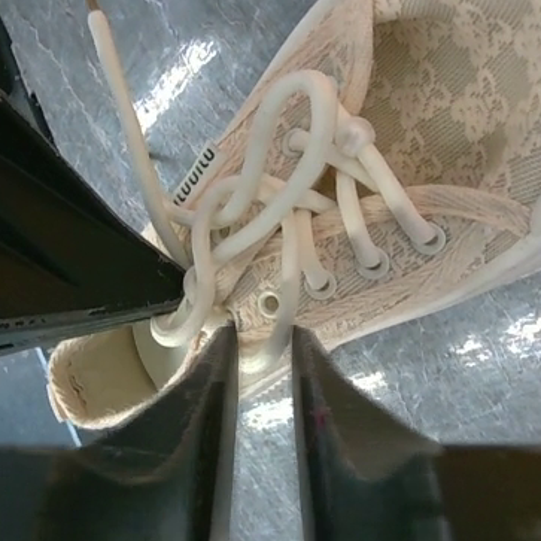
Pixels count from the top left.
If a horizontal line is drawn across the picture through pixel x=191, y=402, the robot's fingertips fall above it.
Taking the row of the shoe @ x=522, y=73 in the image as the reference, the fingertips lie below it.
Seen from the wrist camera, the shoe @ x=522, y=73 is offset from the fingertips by 0.057 m right.
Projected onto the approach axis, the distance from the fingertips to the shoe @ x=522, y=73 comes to 0.032 m.
